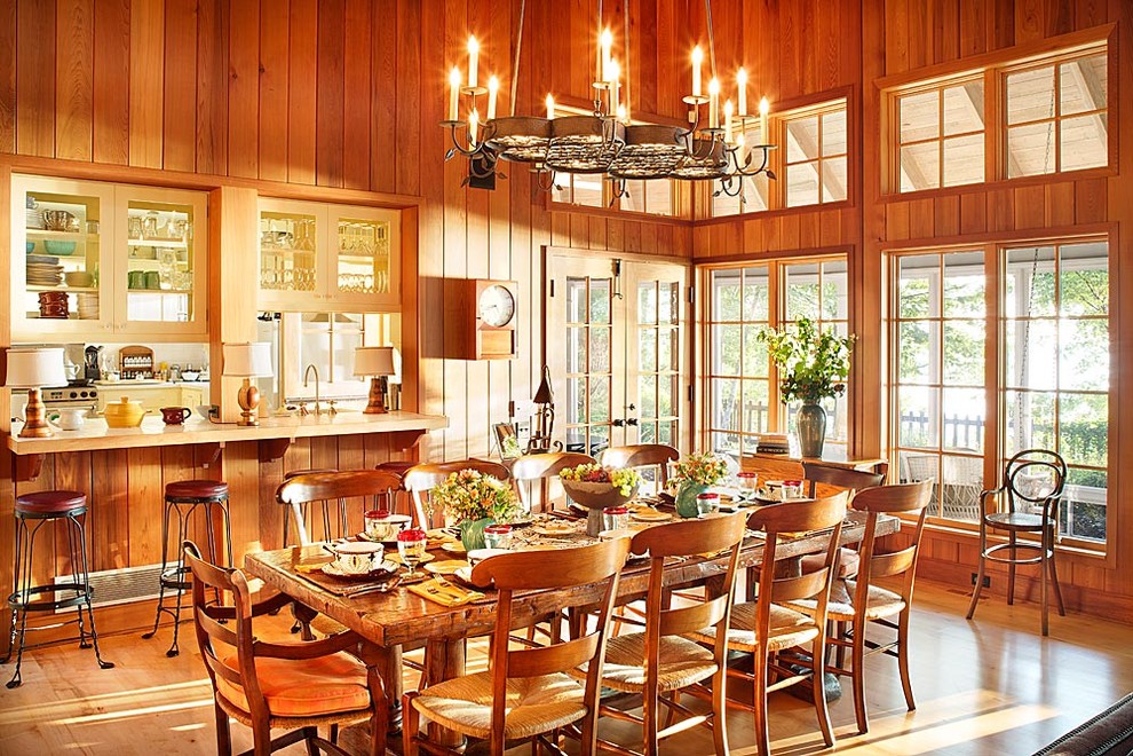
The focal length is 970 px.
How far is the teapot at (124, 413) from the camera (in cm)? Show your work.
Edges: (103, 412), (145, 412)
Actual size: about 22.2 cm
Size in the image = 145 - 103 = 42 px
Distance from the camera = focal length * actual size / size in the image = 970 * 22.2 / 42 = 512.7 cm
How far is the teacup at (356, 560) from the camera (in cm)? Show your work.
Edges: (335, 558), (383, 558)
Actual size: about 15.6 cm
Size in the image = 383 - 335 = 48 px
Distance from the camera = focal length * actual size / size in the image = 970 * 15.6 / 48 = 315.2 cm
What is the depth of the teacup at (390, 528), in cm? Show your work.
Edges: (364, 525), (411, 525)
Actual size: about 16.9 cm
Size in the image = 411 - 364 = 47 px
Distance from the camera = focal length * actual size / size in the image = 970 * 16.9 / 47 = 348.8 cm
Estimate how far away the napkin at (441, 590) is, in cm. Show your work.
Edges: (407, 585), (484, 595)
Actual size: about 23.4 cm
Size in the image = sqrt((484 - 407)^2 + (595 - 585)^2) = 78 px
Distance from the camera = focal length * actual size / size in the image = 970 * 23.4 / 78 = 291.0 cm
